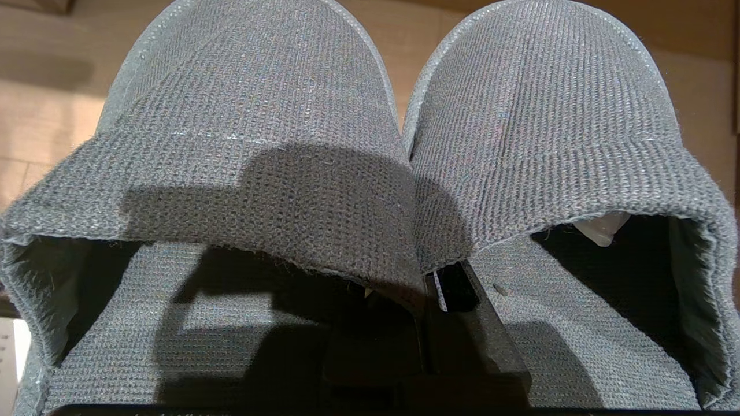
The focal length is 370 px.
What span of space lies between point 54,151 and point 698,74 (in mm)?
1096

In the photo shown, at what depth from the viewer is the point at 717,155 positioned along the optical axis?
2.119ft

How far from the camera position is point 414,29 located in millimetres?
641

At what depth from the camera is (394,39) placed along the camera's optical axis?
25.08 inches

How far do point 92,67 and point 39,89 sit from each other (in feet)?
0.29

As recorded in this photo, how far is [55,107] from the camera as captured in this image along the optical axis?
58.8 centimetres

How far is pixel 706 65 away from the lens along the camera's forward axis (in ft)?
2.18

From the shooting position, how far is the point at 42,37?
0.60 meters

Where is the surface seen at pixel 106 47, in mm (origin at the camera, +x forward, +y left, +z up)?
(604, 434, 263)

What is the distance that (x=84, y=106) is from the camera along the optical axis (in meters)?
0.59

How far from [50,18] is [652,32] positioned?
1031 mm

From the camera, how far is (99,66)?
600 mm

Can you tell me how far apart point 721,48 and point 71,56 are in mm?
1123

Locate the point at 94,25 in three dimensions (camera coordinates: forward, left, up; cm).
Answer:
(60.7, 45.6, 30.0)
